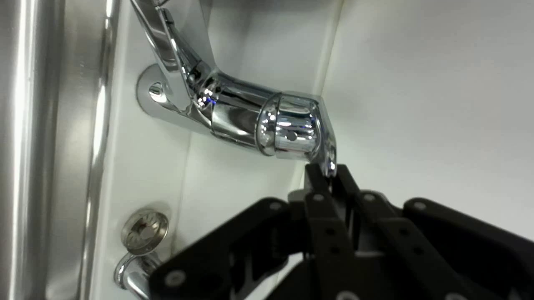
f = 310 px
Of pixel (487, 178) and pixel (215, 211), pixel (215, 211) is lower.
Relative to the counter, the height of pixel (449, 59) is 24.4 centimeters.
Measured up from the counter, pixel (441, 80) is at 24.3 centimeters.
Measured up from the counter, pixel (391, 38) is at 19.7 centimeters.
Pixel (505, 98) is 28.6 centimeters above the counter.
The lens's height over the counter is 29.8 centimeters.
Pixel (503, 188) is 30.3 centimeters above the counter.
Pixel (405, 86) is 21.9 centimeters above the counter.
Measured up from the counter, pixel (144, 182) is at 0.0 centimeters.
